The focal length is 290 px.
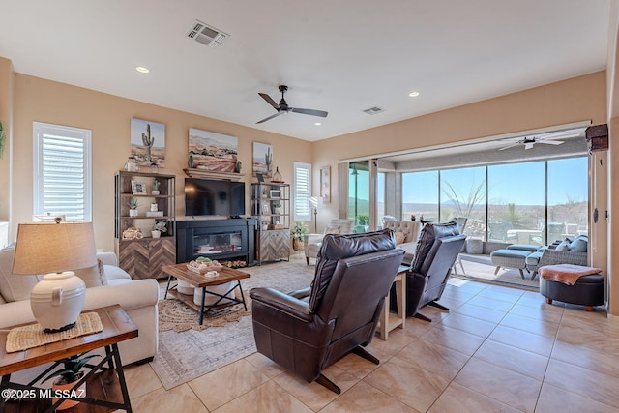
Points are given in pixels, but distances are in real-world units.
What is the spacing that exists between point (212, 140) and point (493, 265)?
639 cm

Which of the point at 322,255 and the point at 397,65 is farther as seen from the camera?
the point at 397,65

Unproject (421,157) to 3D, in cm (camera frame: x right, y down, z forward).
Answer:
(343, -151, 889)

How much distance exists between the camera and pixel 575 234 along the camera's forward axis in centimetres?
661

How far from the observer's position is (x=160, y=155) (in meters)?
5.30

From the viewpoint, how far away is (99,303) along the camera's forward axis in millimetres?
2092

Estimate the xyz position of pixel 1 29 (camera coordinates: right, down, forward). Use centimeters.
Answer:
(-321, -184, 302)

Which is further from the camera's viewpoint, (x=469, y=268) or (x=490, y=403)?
(x=469, y=268)

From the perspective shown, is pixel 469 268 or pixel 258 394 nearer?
pixel 258 394

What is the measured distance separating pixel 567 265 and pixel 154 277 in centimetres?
627

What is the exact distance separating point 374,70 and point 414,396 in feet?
12.0

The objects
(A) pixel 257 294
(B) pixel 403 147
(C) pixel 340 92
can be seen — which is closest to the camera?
(A) pixel 257 294

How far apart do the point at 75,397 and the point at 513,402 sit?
270cm

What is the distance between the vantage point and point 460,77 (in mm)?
4062

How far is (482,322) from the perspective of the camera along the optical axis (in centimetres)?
334

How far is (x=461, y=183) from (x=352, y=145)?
386 cm

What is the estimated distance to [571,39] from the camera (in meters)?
3.14

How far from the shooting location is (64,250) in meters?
1.56

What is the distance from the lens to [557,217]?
6.90 meters

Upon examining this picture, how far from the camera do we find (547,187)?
277 inches

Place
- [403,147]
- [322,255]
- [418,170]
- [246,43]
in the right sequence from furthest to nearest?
[418,170]
[403,147]
[246,43]
[322,255]

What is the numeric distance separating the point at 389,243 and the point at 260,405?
1467mm

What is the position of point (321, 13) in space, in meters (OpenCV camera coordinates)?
(0.11, -1.84, 2.75)
